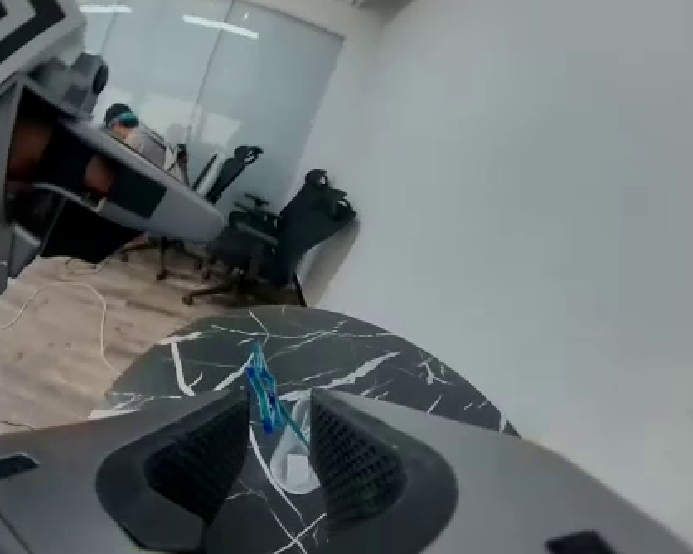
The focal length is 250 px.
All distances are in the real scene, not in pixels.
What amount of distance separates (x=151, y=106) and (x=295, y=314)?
2.68 m

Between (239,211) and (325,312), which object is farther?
(239,211)

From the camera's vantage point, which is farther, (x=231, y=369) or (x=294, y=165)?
(x=294, y=165)

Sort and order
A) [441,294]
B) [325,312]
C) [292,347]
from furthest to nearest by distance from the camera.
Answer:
[441,294] → [325,312] → [292,347]

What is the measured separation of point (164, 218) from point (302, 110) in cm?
267.0

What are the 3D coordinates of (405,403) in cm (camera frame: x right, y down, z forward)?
(12.2, 24.5, 47.6)

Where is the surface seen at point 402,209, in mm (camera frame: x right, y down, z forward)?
(279, -325, 1239)

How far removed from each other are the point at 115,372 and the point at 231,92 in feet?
8.29

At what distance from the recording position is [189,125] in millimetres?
1887

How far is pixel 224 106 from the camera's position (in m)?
1.93

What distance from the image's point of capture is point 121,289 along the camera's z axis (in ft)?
4.23

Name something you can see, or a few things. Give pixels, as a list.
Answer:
- blue star stick (261, 397)

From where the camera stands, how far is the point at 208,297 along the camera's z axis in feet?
5.62

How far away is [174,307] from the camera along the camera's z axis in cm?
144.1

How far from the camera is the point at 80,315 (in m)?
0.94

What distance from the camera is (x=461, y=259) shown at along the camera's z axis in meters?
0.87

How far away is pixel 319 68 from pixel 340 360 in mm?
2722

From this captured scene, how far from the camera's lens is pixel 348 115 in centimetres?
216.8
